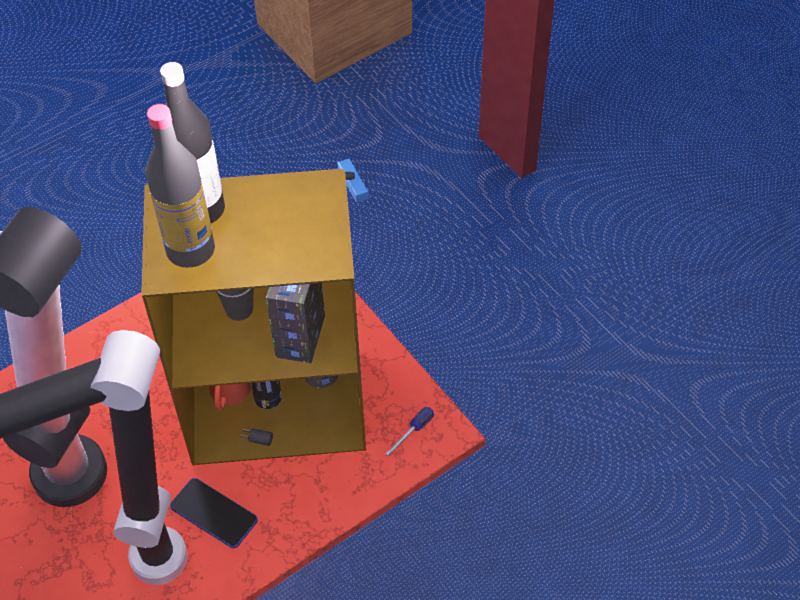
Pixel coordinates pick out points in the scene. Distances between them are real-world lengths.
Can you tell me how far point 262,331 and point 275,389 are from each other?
206mm

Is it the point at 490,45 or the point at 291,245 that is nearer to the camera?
the point at 291,245

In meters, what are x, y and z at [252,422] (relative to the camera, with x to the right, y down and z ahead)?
(-0.276, 0.229, 2.468)

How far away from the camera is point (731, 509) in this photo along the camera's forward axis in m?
3.32

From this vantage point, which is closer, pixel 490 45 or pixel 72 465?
pixel 72 465

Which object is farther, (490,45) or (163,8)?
(163,8)

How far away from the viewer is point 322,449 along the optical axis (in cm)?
243.3

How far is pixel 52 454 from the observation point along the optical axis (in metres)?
2.21

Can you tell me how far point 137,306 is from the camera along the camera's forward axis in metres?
2.63

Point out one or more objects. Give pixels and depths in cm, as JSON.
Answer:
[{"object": "plug", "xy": [259, 436], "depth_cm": 242.5}, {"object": "box", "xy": [296, 320], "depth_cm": 212.7}]

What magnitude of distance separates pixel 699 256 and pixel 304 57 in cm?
137.9

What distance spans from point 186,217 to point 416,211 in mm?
2013

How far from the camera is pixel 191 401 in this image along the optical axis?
8.040 ft

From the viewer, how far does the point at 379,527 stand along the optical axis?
3308 mm

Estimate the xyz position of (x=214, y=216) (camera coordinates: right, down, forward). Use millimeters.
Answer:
(-289, -130, 2057)

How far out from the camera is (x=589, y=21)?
4353 mm

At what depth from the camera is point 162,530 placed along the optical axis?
86.71 inches

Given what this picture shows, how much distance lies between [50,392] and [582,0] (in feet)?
10.08
